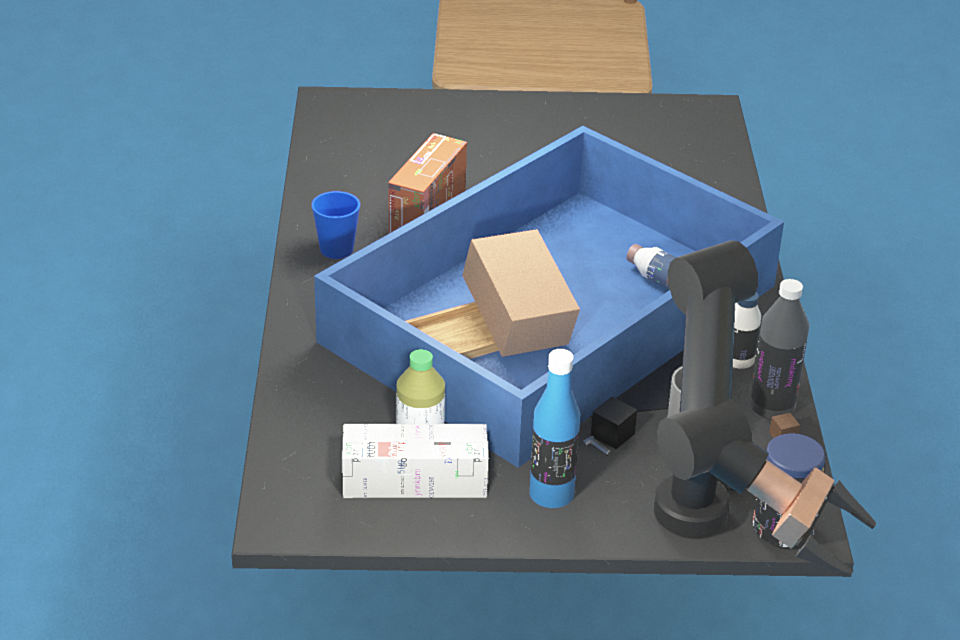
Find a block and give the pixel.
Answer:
[784, 425]

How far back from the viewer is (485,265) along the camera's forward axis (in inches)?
104.76

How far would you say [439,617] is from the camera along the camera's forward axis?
10.101 feet

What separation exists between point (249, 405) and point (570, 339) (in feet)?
3.28

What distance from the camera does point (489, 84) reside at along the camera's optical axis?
3.61 metres

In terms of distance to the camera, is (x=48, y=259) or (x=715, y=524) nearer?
(x=715, y=524)

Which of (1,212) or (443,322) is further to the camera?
(1,212)

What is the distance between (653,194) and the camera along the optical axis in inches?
114.90

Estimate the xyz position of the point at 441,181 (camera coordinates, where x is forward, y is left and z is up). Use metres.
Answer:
(2.901, 0.061, 0.220)

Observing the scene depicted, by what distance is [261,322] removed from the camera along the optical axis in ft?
12.23

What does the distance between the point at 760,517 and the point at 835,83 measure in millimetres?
2455

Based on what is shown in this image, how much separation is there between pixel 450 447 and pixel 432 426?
0.160 feet

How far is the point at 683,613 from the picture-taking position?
3.10m

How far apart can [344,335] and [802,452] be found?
70.0 centimetres

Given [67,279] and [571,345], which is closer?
[571,345]

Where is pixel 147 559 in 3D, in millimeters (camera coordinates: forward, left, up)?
(3170, 578, -416)

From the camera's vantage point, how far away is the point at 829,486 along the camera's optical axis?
2.10 meters

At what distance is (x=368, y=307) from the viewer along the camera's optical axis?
100.95 inches

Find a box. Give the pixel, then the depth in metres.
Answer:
(415, 460), 2.387 metres
